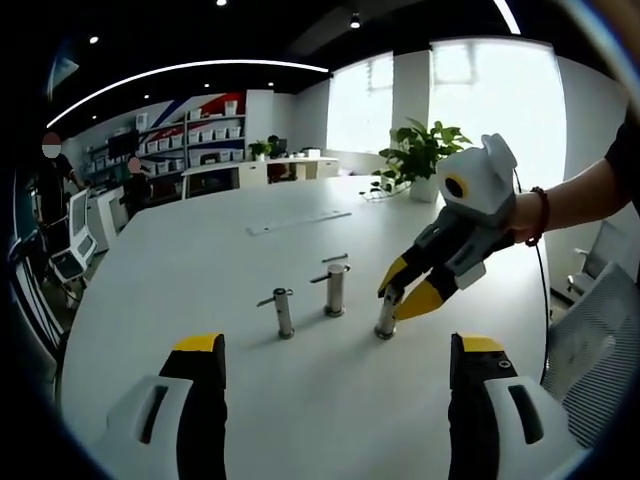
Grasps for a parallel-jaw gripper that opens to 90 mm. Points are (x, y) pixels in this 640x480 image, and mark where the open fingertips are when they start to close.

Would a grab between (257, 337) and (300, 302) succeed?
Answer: Yes

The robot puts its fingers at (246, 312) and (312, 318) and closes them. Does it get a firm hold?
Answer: Yes

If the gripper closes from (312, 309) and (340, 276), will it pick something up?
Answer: Yes

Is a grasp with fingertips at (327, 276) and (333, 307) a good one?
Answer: Yes

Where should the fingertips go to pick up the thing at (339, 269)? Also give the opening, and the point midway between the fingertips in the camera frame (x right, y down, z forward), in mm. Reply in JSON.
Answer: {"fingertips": [[312, 289], [347, 283]], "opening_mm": 44, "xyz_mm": [-2, 52, 251]}

